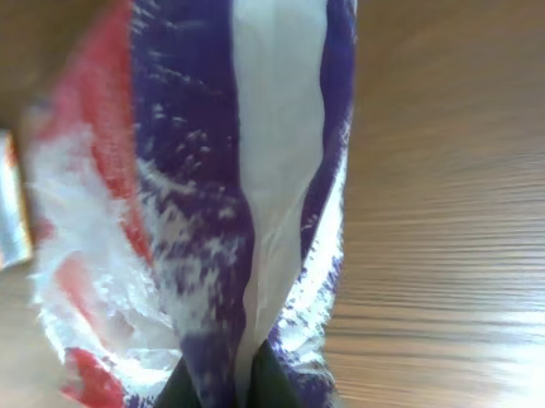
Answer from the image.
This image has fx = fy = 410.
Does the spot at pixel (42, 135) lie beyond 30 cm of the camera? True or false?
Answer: false
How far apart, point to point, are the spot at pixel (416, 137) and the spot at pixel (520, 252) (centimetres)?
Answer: The distance is about 5.8 cm.
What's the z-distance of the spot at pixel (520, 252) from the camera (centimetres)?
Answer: Close to 16.5 cm.
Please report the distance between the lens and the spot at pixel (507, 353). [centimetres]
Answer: 17.9 cm.
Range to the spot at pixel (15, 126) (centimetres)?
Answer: Close to 20.9 cm.
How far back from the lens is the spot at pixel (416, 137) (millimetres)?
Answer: Depth: 161 mm.
